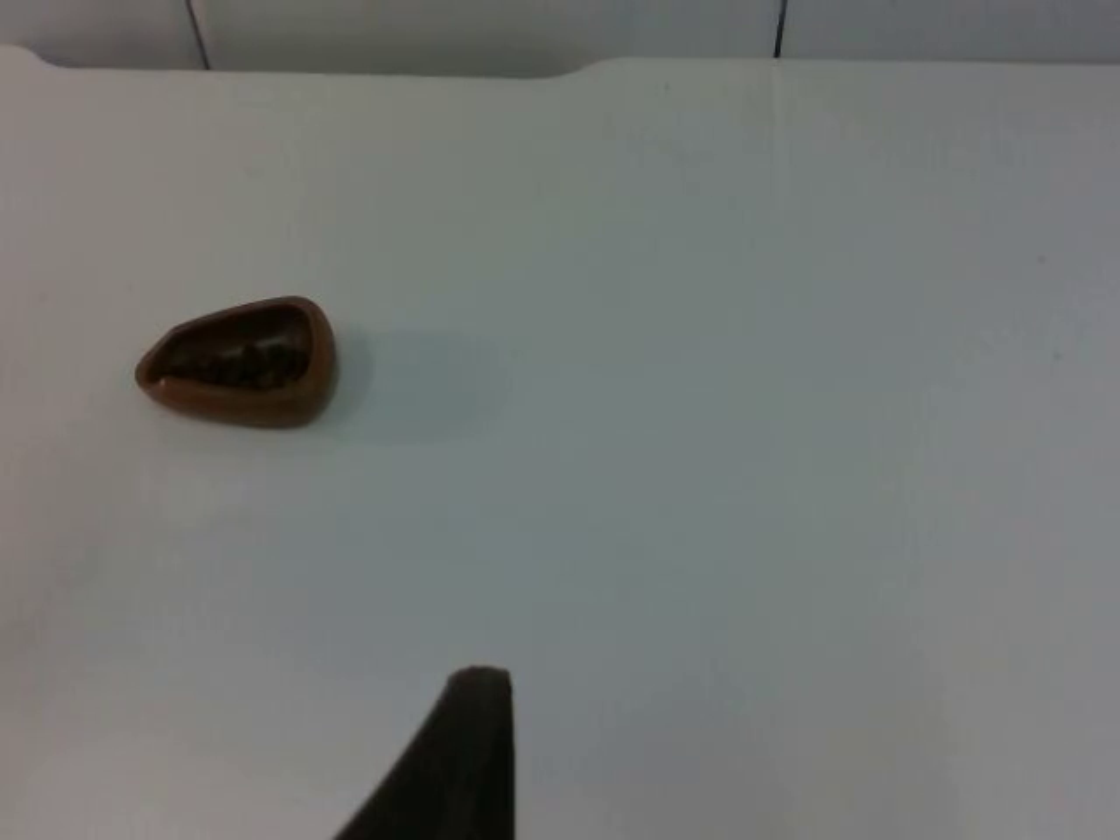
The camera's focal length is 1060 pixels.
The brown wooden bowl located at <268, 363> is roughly 2 in across.
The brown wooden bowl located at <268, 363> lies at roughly 20 in from the camera.
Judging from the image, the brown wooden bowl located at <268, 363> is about 4 in long.
